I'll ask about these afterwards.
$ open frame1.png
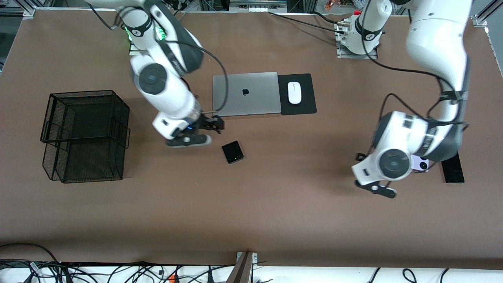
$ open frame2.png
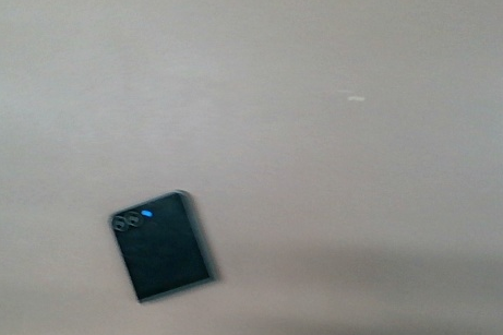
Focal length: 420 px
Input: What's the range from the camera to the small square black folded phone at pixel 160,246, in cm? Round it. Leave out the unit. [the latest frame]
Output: 36
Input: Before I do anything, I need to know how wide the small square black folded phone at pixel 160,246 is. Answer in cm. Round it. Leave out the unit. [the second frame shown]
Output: 7
